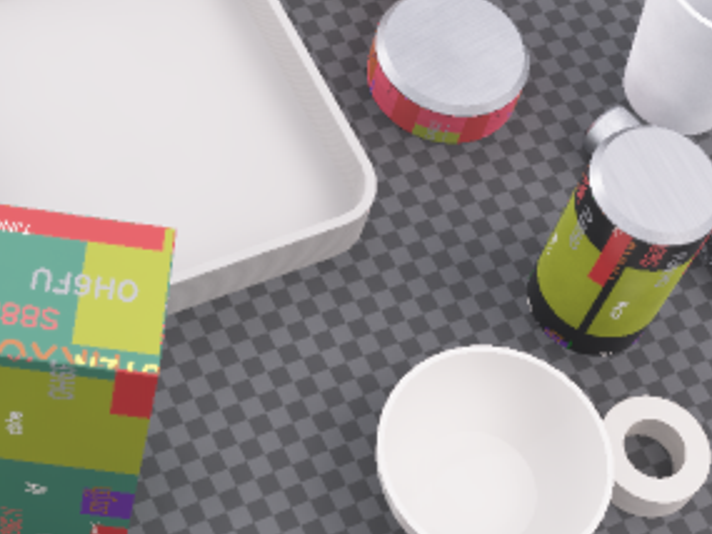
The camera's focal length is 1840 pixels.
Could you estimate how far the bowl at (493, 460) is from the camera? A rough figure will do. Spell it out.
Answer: Nine hundred two millimetres
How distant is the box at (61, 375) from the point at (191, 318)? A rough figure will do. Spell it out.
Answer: Two hundred twenty-six millimetres
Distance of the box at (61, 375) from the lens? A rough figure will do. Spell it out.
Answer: Six hundred ninety-one millimetres
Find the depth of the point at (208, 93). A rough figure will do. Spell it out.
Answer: Nine hundred eighty-one millimetres
